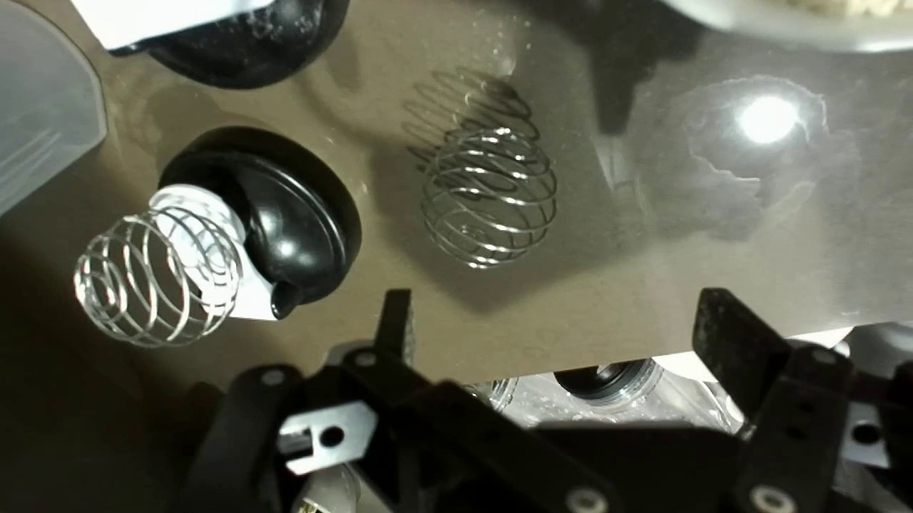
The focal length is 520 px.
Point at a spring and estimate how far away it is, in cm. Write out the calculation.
Position in the image: (489, 207)
Edges: (421, 211), (556, 184)
Size in the image = sqrt((556 - 421)^2 + (211 - 184)^2) = 138 px
True size ≈ 6.4 cm
Distance = focal length * true size / size in the image = 520 * 6.4 / 138 = 24.1 cm
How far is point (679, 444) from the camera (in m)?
0.091
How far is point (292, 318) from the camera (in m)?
0.318
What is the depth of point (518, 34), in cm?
18.7
